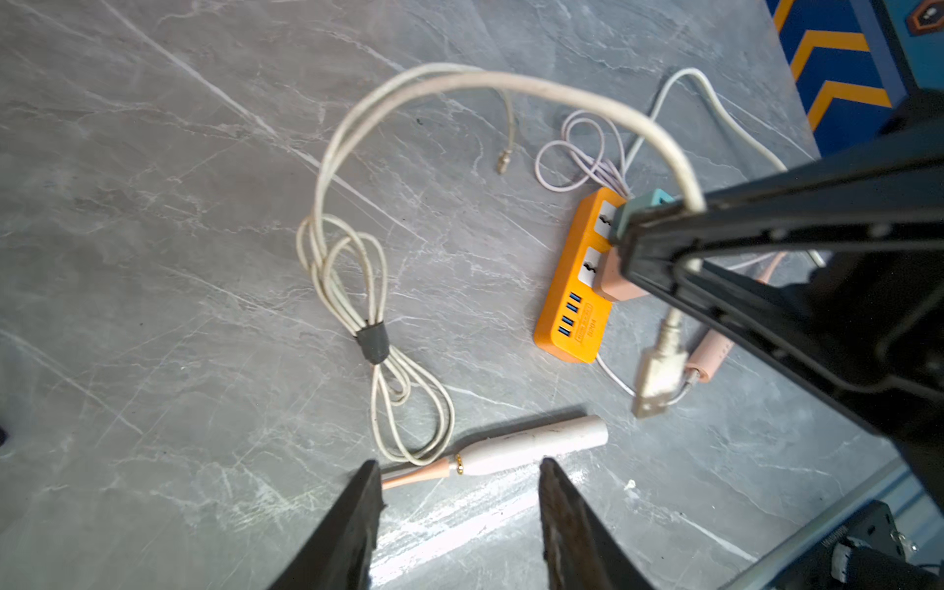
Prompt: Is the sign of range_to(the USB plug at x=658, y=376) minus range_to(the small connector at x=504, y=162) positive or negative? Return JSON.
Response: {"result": "negative"}

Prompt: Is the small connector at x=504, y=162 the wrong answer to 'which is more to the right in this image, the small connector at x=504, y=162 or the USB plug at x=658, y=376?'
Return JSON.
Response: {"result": "yes"}

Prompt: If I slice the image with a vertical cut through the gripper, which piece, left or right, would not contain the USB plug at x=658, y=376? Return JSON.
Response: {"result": "left"}

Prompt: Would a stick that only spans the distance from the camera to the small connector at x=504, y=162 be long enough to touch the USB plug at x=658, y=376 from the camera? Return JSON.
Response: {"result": "yes"}

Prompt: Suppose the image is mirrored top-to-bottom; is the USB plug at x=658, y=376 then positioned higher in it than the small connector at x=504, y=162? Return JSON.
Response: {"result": "yes"}

